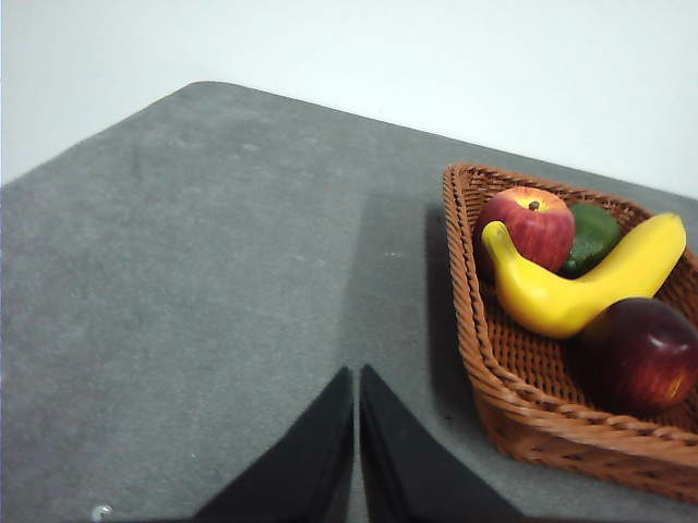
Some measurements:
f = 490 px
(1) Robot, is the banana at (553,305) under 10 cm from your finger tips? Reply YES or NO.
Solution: NO
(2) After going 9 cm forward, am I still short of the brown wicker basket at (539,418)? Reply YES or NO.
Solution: NO
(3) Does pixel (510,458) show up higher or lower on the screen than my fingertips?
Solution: In the image, pixel (510,458) appears lower than the fingertips.
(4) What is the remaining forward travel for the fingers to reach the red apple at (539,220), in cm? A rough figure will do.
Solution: Counting only the direction the gripper points, the red apple at (539,220) is ahead of the jaw tips by 22 cm.
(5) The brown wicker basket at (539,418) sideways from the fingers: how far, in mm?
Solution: To line the gripper up with the brown wicker basket at (539,418), it needs to move 76 mm right.
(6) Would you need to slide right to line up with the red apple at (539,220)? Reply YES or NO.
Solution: YES
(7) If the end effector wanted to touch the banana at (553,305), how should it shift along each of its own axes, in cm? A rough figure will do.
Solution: Using the gripper's own axes, the move from the fingertips to the banana at (553,305) is 12 cm right, 6 cm down and 18 cm forward.
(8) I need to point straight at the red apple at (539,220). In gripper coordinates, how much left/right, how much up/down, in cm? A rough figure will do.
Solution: In the tool frame, pointing the fingers straight at the red apple at (539,220) calls for a shift of 12 cm right and 2 cm down.
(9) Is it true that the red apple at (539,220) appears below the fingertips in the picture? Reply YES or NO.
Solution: NO.
